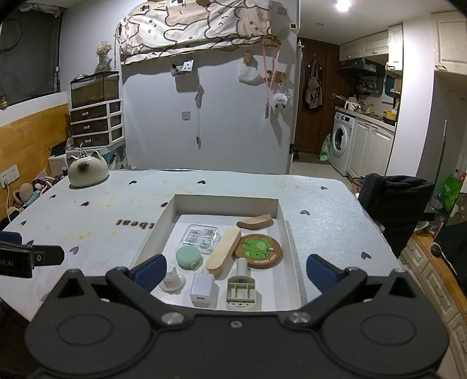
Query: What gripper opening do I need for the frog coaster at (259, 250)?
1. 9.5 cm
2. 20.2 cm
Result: 1.
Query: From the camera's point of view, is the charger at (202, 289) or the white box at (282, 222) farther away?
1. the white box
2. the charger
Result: 1.
